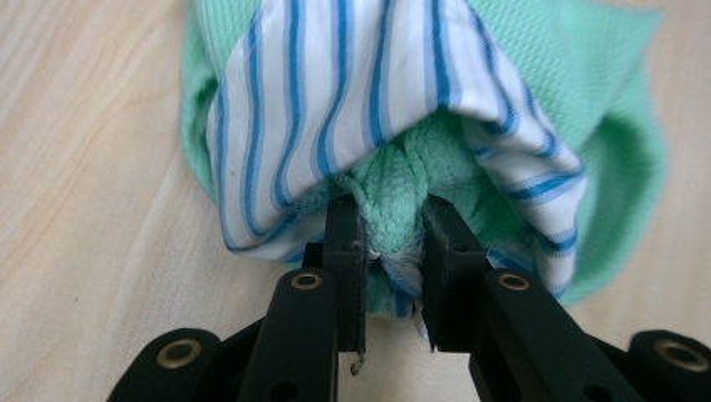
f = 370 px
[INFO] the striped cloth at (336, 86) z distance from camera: 8.9 centimeters.
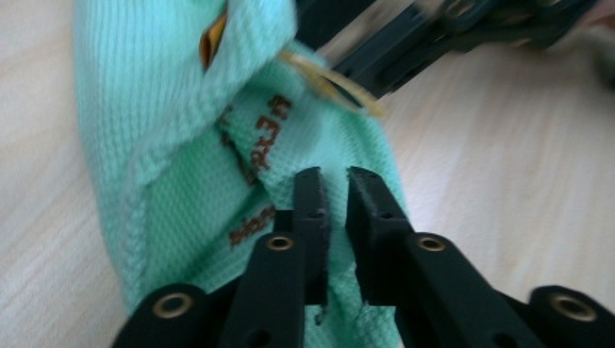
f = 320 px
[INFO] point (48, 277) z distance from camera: 9.2 centimeters.
